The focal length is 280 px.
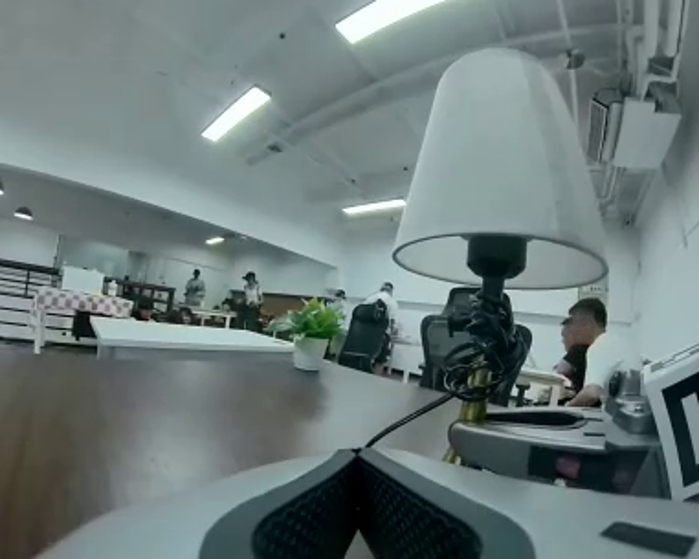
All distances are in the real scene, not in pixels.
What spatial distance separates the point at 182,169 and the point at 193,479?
4399mm

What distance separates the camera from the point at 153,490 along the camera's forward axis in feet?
0.528

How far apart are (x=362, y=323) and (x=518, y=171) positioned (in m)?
2.331

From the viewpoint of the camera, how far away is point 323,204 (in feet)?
17.179

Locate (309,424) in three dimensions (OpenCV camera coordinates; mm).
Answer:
(-62, 219, 380)

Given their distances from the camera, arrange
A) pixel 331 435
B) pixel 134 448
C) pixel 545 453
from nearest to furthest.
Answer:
pixel 545 453 < pixel 134 448 < pixel 331 435

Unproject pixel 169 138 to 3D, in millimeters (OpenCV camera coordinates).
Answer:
(-2470, -2044, 3347)

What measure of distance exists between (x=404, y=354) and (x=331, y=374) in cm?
412.1

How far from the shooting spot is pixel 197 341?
2.981 ft

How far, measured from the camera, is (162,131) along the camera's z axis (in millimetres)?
3250

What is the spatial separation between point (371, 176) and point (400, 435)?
4658mm

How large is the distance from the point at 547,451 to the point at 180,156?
4.606m

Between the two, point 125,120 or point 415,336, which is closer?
point 125,120

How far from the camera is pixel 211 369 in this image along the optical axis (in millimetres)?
575

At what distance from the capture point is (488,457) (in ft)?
0.455

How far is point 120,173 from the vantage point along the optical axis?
291.1 cm

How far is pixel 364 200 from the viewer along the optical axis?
4.823m

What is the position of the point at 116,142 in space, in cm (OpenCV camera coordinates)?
(-294.9, -187.5, 282.8)

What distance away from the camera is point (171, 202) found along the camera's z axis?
3.462 metres

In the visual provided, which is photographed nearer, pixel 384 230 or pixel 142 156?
pixel 142 156

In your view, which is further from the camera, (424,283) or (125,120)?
(424,283)

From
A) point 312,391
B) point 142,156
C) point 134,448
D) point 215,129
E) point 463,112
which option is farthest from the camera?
point 142,156

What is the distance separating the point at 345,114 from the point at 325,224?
2.703 metres
